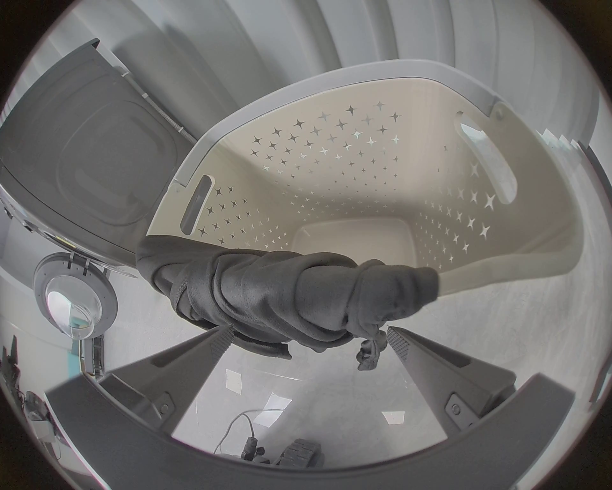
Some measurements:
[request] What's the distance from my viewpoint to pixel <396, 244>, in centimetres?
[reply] 37.7 cm
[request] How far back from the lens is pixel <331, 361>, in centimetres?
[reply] 33.2 cm
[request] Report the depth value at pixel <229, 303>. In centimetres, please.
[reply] 11.1 cm
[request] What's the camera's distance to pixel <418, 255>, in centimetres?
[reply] 32.6 cm
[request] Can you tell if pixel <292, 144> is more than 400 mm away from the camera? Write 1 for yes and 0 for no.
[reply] 0
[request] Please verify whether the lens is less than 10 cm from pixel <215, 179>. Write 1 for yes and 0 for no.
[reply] 0
